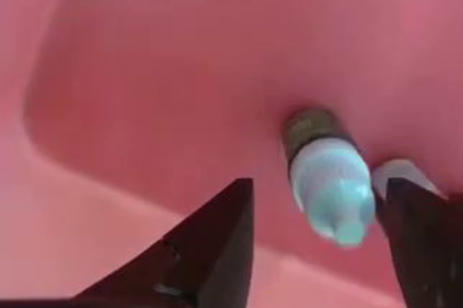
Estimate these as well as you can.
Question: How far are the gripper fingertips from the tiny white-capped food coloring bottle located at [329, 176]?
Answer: 0.014 m

